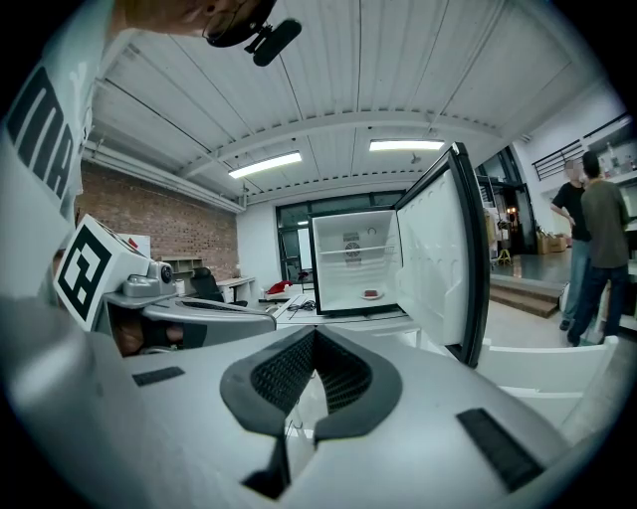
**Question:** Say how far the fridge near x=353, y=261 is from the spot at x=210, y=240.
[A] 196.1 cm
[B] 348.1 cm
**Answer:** B

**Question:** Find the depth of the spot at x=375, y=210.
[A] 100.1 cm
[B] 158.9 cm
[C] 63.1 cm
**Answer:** C

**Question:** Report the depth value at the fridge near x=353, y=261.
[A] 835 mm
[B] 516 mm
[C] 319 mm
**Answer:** A

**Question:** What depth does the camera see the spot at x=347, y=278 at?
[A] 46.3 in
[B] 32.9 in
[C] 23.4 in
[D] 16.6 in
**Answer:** B

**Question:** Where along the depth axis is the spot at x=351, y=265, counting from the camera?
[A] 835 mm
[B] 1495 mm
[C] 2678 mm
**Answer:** A

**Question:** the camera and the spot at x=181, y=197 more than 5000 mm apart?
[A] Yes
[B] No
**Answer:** B

